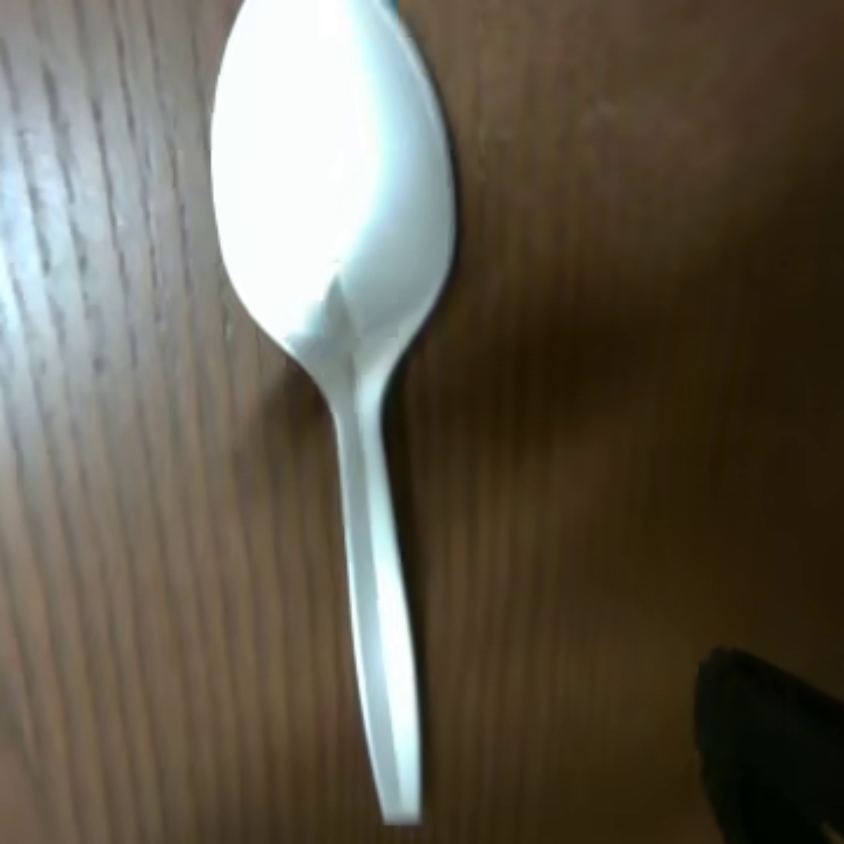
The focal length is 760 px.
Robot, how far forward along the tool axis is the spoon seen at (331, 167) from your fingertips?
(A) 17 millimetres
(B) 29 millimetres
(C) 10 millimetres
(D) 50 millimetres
D
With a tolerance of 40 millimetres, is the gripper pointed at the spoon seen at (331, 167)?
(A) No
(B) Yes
A
